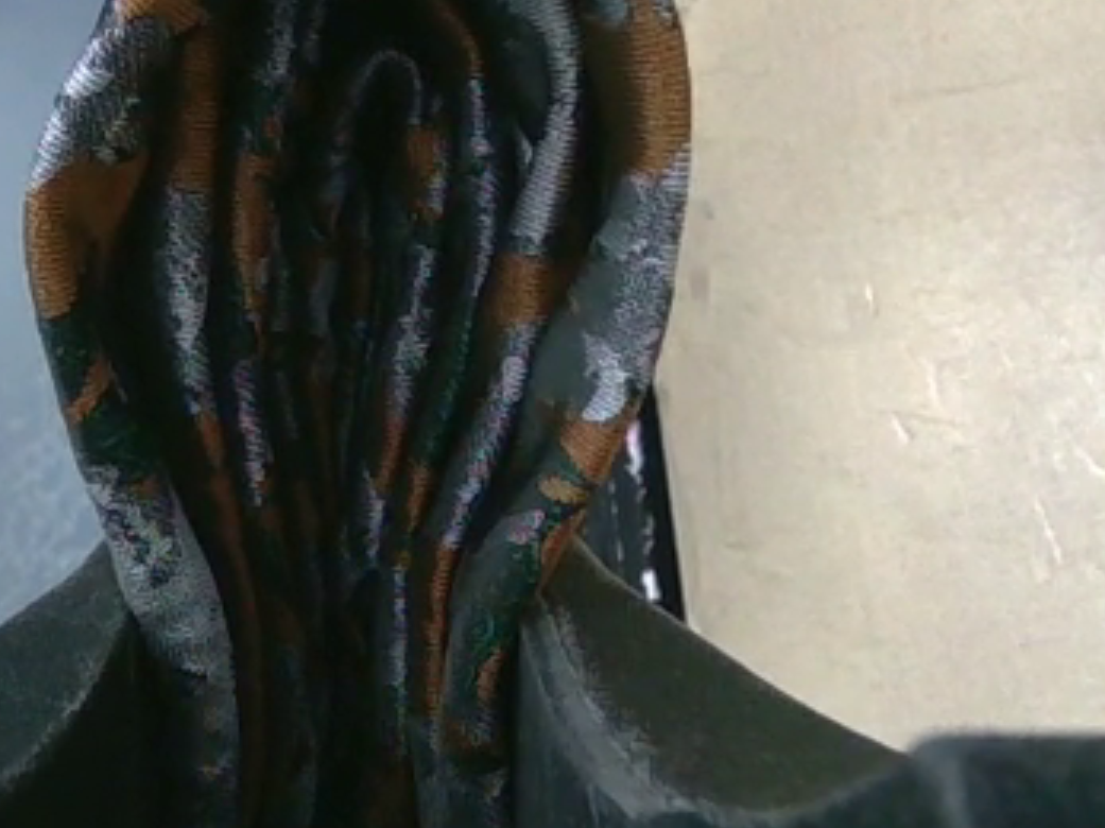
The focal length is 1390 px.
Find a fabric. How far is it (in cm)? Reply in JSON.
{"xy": [364, 148], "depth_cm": 9.6}
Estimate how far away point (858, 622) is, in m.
0.29
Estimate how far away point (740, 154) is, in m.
0.34
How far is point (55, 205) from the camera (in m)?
0.09
